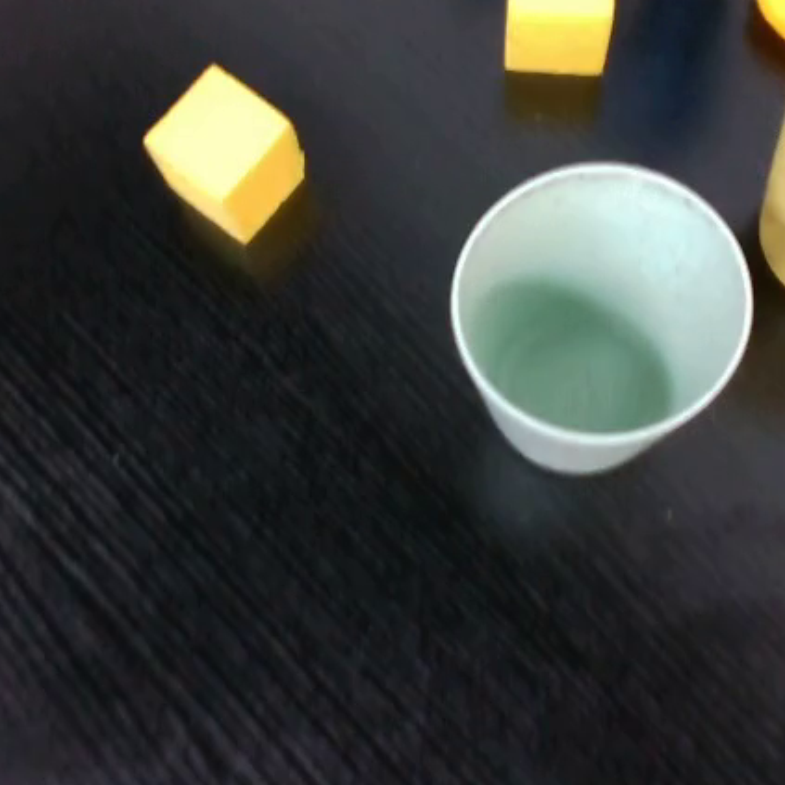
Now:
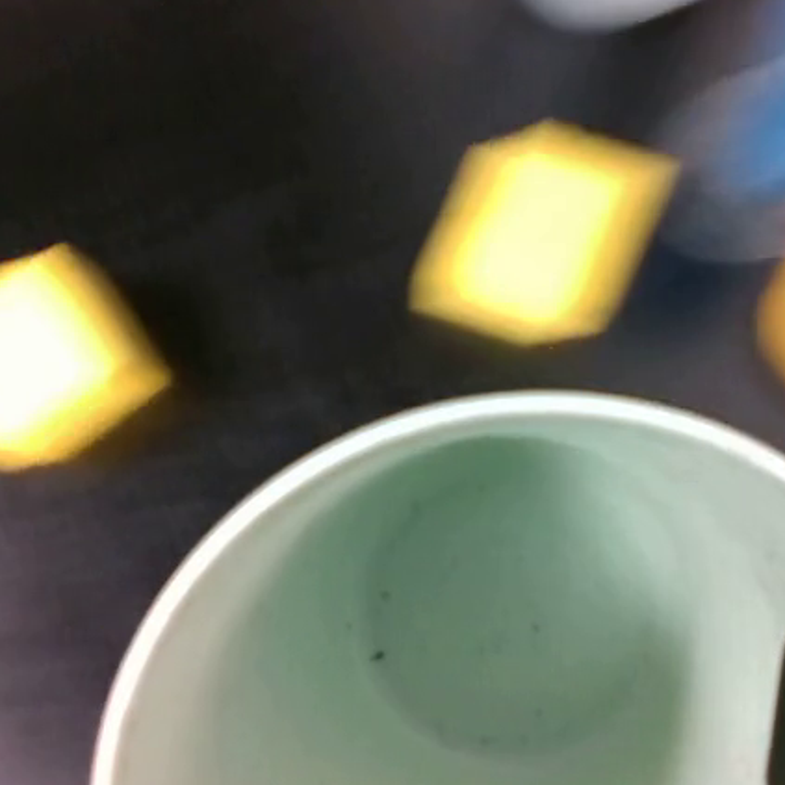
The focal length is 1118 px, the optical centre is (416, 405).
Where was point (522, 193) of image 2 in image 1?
out of view
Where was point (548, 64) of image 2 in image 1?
out of view
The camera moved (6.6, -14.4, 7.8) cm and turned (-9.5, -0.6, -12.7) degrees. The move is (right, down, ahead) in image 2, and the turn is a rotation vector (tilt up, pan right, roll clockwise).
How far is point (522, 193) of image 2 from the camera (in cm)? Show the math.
Same point in image 1: out of view, so can't triangulate
Depth by eye ≈ 30.1 cm
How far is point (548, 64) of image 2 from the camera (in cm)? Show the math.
Same point in image 1: out of view, so can't triangulate
Depth by eye ≈ 31.7 cm
